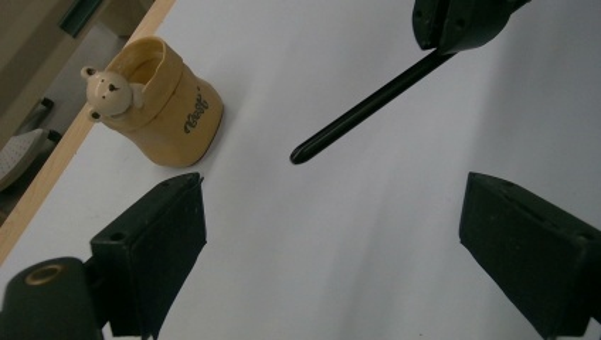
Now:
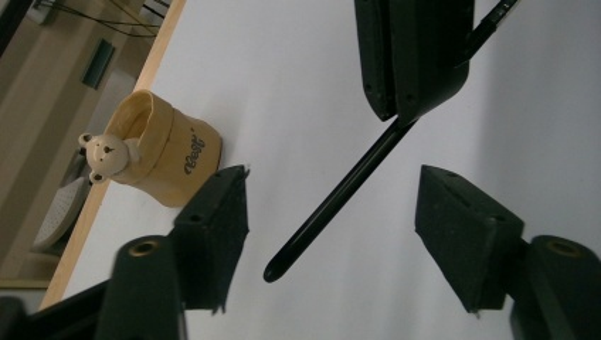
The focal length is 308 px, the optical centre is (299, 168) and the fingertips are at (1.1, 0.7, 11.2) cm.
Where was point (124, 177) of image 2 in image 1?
[121, 122]
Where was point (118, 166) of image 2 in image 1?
[119, 108]
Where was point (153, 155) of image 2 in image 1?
[157, 105]
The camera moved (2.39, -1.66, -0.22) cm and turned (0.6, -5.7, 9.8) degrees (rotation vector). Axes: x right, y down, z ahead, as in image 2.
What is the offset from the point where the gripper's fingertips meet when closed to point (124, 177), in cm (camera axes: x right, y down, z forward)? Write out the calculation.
In image 1: (121, 122)
Lens distortion: small
Without the rotation = (121, 122) rotated by (-0.6, 5.7, -9.8) degrees = (155, 154)
Disparity in x = 155 - 124 = 31 px
Pixels from centre = 155 - 299 = -144 px
Depth = (focal length * move right - pixels from centre * move ahead) / disparity = (308 * 2.39 - (-144) * (-0.22)) / 31 = (736.12 - 31.68) / 31 = 704.44 / 31 = 22.7 cm
Right of the camera ≈ -13.1 cm
Down from the camera ≈ 0.7 cm
Offset = (right, down, depth) - fingertips = (-13.1, 0.7, 22.7) - (1.1, 0.7, 11.2) = (-14.2, 0.0, 11.5) cm
Would the fingertips close on that exact spot? no
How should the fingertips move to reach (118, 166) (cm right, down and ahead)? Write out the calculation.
In image 1: (119, 108)
Lens distortion: small
Without the rotation = (119, 108) rotated by (-0.6, 5.7, -9.8) degrees = (151, 142)
Disparity in x = 151 - 118 = 33 px
Pixels from centre = 151 - 299 = -148 px
Depth = (focal length * move right - pixels from centre * move ahead) / disparity = (308 * 2.39 - (-148) * (-0.22)) / 33 = (736.12 - 32.56) / 33 = 703.56 / 33 = 21.3 cm
Right of the camera ≈ -12.7 cm
Down from the camera ≈ -0.2 cm
Offset = (right, down, depth) - fingertips = (-12.7, -0.2, 21.3) - (1.1, 0.7, 11.2) = (-13.8, -0.9, 10.1) cm
Would the fingertips close on that exact spot? no
